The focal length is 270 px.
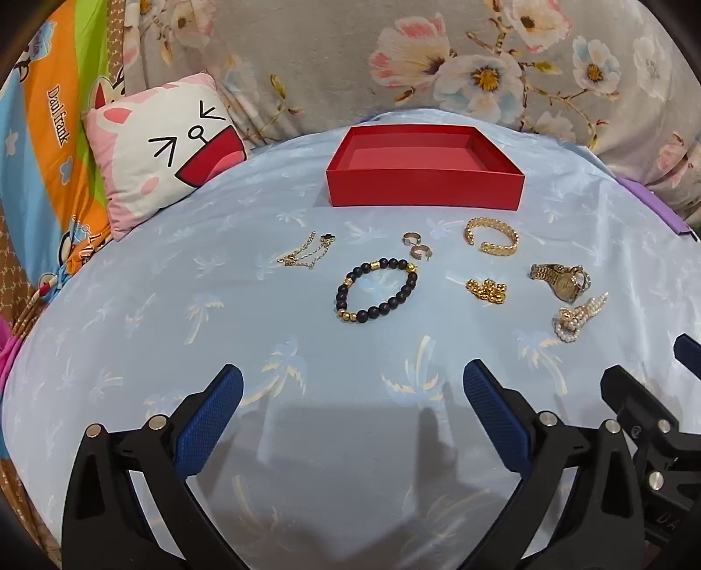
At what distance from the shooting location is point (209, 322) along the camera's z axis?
0.196 m

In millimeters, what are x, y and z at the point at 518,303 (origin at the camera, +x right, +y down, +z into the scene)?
(130, 14, 179)

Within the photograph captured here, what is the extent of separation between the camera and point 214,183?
471mm

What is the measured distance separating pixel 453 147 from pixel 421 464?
0.520 m

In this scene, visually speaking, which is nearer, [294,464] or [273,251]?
[294,464]

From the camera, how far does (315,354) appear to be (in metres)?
0.168

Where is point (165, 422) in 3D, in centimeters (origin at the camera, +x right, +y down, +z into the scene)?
(-5.9, 4.4, 6.2)

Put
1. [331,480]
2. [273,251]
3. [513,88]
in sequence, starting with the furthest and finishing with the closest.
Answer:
[513,88], [273,251], [331,480]

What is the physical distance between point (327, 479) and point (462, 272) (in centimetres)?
18.2

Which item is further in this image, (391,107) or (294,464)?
(391,107)

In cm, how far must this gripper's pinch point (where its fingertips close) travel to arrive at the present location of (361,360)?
3.4

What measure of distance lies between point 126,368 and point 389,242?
0.889ft

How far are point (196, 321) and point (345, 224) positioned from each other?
181mm

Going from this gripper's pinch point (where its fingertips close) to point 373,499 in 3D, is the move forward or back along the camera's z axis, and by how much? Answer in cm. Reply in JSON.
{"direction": "back", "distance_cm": 3.1}

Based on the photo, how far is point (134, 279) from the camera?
0.853 feet

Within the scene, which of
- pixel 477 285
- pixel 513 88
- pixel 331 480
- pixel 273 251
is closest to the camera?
pixel 331 480

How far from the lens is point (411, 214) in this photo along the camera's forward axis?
292 mm

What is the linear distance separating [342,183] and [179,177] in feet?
1.192

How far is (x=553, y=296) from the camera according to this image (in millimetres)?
178

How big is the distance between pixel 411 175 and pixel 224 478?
31.8 cm

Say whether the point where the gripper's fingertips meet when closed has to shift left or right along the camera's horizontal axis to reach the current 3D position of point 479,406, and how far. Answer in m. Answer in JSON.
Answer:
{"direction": "right", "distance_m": 0.052}

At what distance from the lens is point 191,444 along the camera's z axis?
6.2 centimetres

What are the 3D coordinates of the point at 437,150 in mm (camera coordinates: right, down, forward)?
(165, -253, 447)

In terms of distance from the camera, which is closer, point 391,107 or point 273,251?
point 273,251

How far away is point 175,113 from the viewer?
1.283ft

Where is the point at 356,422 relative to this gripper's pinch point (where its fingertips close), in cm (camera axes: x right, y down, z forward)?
(0.3, 3.9, 0.1)

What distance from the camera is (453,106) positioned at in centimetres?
49.1
